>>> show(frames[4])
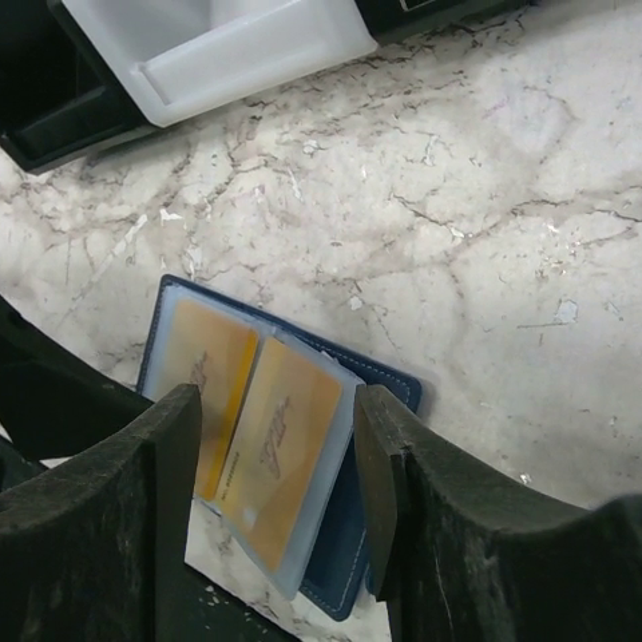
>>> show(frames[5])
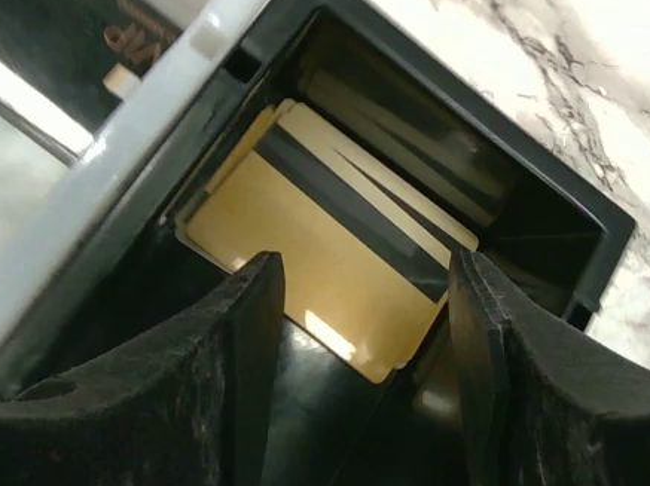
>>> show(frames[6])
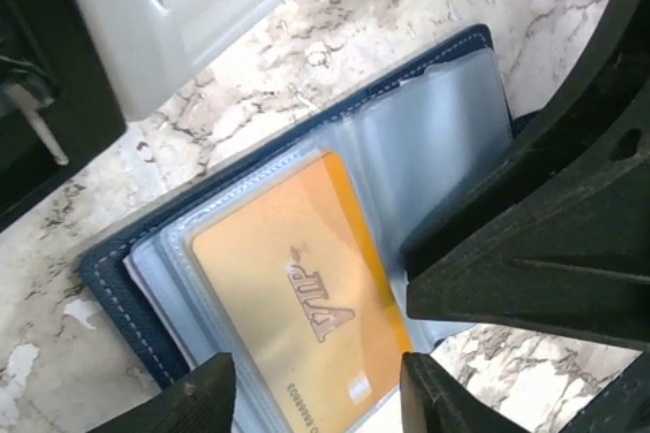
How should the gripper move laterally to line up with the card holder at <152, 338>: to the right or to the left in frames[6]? left
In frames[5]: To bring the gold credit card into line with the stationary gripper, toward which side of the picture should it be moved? right
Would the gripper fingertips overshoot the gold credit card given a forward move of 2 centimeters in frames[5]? No
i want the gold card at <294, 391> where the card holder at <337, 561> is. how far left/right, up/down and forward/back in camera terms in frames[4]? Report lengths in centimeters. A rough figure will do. 2 to the right, 7 down, 0 back
